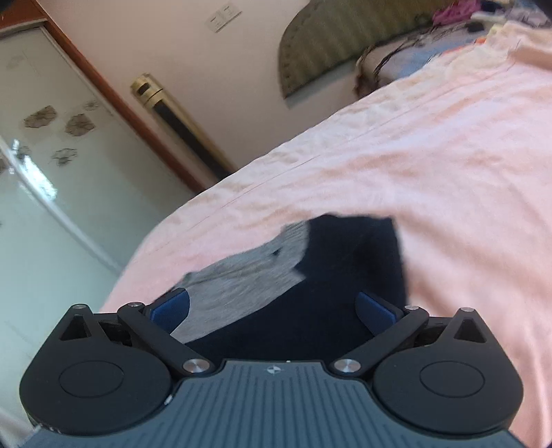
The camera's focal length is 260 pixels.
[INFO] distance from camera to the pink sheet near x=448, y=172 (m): 0.17
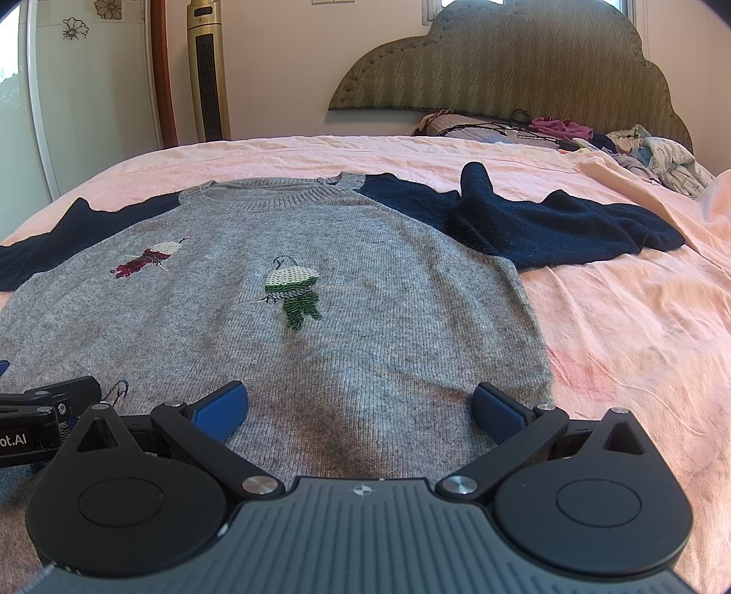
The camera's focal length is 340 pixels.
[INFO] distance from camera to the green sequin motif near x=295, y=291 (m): 0.20
